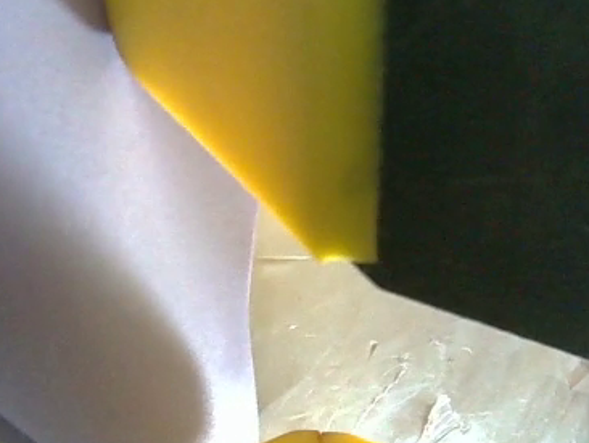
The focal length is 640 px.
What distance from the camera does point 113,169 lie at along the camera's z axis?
7.5 centimetres

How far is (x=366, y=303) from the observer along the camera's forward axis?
0.119 metres

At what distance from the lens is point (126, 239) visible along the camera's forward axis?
3.09 inches

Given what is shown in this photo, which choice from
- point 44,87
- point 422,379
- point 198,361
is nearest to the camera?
point 44,87

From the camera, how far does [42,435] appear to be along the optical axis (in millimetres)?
77

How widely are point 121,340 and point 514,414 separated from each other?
5.74 inches

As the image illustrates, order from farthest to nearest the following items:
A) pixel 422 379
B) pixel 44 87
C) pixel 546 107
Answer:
pixel 422 379, pixel 44 87, pixel 546 107

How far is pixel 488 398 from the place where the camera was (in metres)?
0.171

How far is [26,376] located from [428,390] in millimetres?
97

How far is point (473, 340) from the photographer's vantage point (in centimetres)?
15.5

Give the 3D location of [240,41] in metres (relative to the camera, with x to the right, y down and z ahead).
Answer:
(-0.004, -0.014, 0.049)

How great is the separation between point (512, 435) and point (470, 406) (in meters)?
0.039

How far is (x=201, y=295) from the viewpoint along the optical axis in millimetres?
89

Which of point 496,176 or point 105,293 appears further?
point 105,293

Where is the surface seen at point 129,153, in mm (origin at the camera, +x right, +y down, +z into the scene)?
(-20, -8, 76)

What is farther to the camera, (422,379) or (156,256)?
(422,379)

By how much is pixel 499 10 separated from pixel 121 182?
0.050m

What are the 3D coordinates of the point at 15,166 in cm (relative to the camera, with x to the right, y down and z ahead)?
(-2.9, -0.6, 6.7)

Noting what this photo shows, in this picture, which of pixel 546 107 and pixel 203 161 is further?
pixel 203 161

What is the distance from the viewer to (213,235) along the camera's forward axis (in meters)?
0.088

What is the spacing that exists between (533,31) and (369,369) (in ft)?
0.309

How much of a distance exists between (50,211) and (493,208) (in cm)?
4.8

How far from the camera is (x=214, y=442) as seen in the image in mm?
98
